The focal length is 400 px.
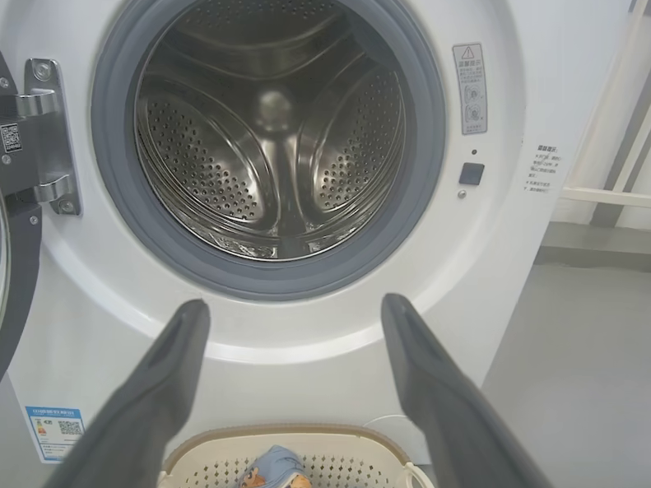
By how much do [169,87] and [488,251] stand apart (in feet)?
1.829

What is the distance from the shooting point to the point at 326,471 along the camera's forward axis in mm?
515

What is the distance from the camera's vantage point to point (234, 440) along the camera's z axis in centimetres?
47.6

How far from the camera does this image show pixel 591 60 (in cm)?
37.5

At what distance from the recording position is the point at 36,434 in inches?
19.14

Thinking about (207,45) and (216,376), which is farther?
(207,45)

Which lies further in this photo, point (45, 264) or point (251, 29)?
point (251, 29)

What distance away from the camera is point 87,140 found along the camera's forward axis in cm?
36.6

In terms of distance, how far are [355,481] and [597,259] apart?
131.9 centimetres

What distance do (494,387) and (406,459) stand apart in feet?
1.392

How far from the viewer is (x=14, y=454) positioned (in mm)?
535

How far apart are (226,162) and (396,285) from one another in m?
0.417

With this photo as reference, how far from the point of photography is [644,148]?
1.428m

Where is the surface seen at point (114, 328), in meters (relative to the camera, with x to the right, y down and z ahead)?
(-0.231, 0.094, 0.429)

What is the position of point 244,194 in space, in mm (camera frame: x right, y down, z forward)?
(-151, -90, 748)

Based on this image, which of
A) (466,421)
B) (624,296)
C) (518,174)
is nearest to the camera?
(466,421)

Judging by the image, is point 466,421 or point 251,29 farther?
point 251,29

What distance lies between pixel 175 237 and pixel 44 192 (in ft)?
0.412

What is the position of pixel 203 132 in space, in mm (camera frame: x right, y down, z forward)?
(-212, -192, 703)

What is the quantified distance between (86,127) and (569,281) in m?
1.389

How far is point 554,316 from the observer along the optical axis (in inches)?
43.54

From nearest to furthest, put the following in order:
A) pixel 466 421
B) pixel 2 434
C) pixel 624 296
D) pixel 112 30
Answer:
1. pixel 466 421
2. pixel 112 30
3. pixel 2 434
4. pixel 624 296

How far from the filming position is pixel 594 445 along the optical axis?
2.332ft
